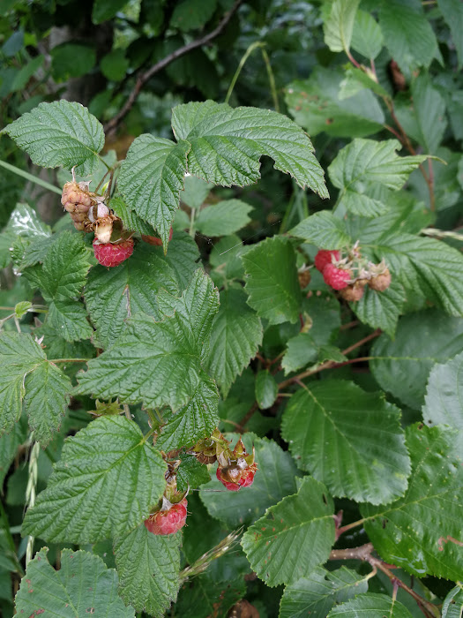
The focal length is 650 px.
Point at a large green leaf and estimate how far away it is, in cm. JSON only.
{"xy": [244, 145], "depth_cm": 25.0}
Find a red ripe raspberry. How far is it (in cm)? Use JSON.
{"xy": [168, 519], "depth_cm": 24.5}
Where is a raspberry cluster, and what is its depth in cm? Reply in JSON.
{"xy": [351, 272], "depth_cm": 34.2}
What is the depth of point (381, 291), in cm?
34.1
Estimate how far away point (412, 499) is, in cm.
31.7
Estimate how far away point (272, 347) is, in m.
0.38
